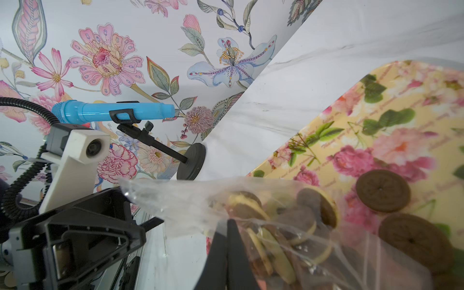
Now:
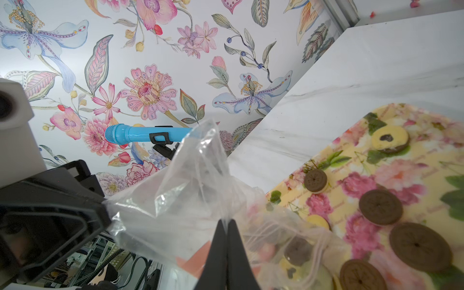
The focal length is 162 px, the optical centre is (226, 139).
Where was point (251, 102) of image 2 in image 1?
[232, 72]
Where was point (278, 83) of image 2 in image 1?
[261, 50]
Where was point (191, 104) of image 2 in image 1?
[162, 76]
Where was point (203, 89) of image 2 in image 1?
[175, 57]
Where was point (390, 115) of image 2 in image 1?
[391, 77]
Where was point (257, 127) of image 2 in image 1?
[238, 101]
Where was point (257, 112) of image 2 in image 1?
[238, 85]
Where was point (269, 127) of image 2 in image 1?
[251, 101]
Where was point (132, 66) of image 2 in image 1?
[79, 25]
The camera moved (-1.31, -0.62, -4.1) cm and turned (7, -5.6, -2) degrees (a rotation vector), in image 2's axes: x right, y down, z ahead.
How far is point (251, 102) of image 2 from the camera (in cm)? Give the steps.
Match in image 1: (232, 72)
Lens distortion: small, but non-square pixels can throw off triangulation
Depth by eye: about 49.0 cm
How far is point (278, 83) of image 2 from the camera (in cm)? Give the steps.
Match in image 1: (261, 50)
Lens distortion: small, but non-square pixels can throw off triangulation
Depth by eye: about 47.0 cm
